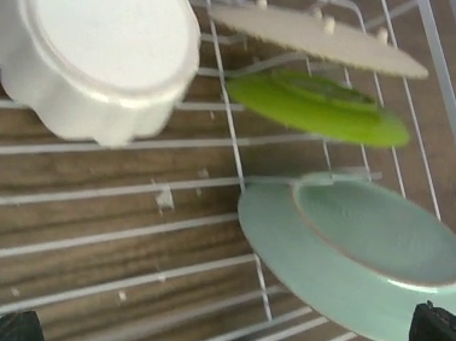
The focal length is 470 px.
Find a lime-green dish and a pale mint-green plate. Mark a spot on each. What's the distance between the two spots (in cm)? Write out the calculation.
Lime-green dish: pixel (313, 104), depth ≈ 32.9 cm
Pale mint-green plate: pixel (351, 246), depth ≈ 30.6 cm
Offset across the image ≈ 9.7 cm
Depth offset = 32.9 - 30.6 = 2.3 cm
Straight-line distance = sqrt(offset across the image^2 + depth offset^2) = sqrt(9.7^2 + 2.3^2) = 10.0 cm
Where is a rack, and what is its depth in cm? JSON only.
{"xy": [150, 290], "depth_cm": 33.0}
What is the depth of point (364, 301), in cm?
27.1
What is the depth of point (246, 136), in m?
0.421
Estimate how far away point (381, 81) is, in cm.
58.2
